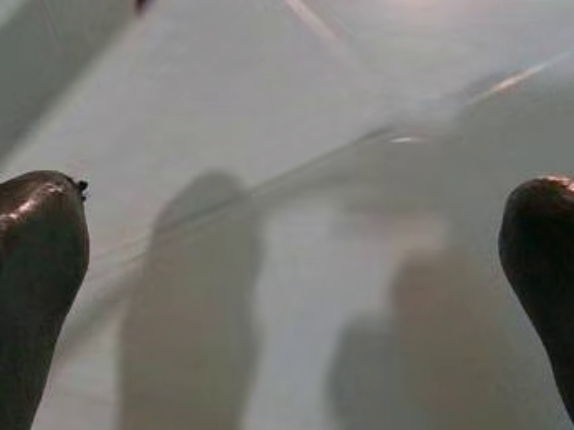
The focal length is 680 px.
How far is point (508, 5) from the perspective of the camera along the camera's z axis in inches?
8.51

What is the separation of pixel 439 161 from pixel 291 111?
4.2 centimetres

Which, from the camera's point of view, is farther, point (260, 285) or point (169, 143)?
point (169, 143)

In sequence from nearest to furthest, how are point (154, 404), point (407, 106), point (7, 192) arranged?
point (7, 192) < point (154, 404) < point (407, 106)

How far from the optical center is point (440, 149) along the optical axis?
17.1cm

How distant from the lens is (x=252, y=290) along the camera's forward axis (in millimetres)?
144

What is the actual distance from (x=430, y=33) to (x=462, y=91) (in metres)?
0.03

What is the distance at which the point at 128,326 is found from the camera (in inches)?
5.48

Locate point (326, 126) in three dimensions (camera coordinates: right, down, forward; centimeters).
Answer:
(1.0, -2.4, 17.8)

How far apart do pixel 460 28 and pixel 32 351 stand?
0.17m

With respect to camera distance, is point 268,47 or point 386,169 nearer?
point 386,169

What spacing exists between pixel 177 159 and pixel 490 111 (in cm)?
8.4

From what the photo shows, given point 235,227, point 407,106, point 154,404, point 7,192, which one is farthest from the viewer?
point 407,106

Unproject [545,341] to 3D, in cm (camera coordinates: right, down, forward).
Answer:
(3.6, 1.8, 9.7)

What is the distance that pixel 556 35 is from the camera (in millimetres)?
203

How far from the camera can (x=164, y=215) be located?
0.16 meters

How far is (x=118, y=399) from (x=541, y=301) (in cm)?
7.9

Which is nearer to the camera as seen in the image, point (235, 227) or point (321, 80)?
point (235, 227)

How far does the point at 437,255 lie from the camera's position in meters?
0.15

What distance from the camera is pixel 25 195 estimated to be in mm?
83

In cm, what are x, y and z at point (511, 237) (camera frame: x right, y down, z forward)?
(3.4, 0.3, 10.2)

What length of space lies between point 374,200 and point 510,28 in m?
0.09

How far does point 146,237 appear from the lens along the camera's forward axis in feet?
0.51
